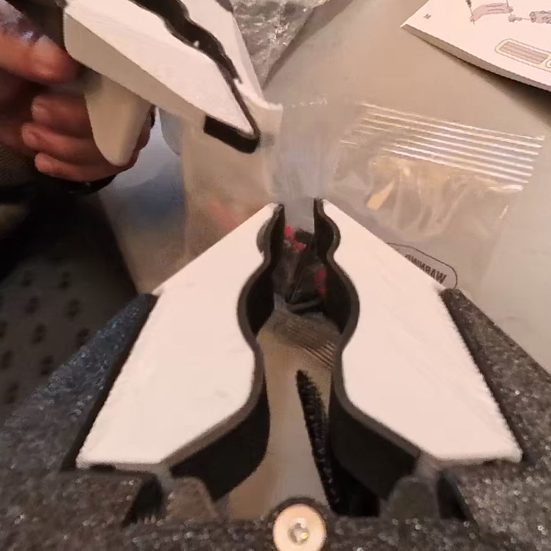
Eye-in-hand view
Query: camera-to-spot at (548, 114) minus camera-to-spot at (128, 454)?
Result: ~0.120 meters
Query: For this image, determine the depth of the spot at (29, 130).
Result: ~0.212 meters
Query: How much farther into the scene does the spot at (33, 99) lie than the spot at (429, 424)?
Result: ~0.127 meters
Query: How far into the scene is the spot at (335, 80), counting from the camera?
Result: ~0.251 meters
Query: Is the camera more than 0.3 meters away from the spot at (302, 481)?
Result: no
